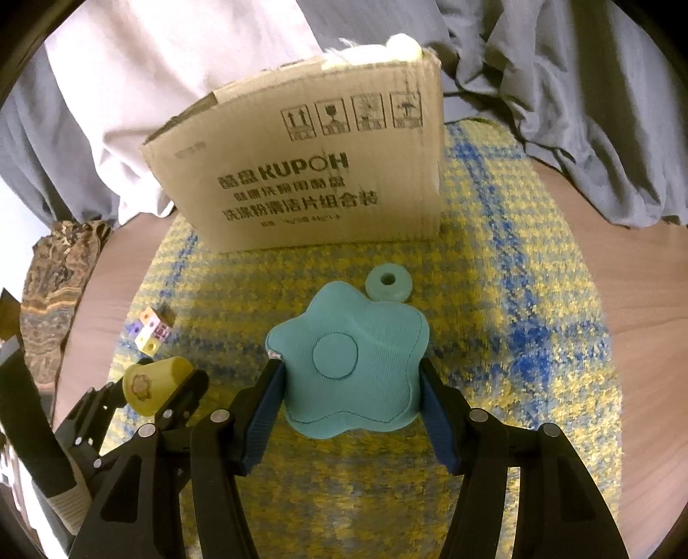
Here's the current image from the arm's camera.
> What's the distance from my viewpoint to the spot at <238, 163> in m? Format: JSON
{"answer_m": 0.160}
> Distance of the spot at <378, 456> from camera < 0.34 m? Format: JSON
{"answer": true}
> Quick one: the spot at <486, 421> or the spot at <336, 414>, which is farther out from the camera? Format: JSON
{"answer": "spot at <336, 414>"}
> Less than 0.3 m between the lens and the spot at <432, 214>? Format: JSON
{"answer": true}
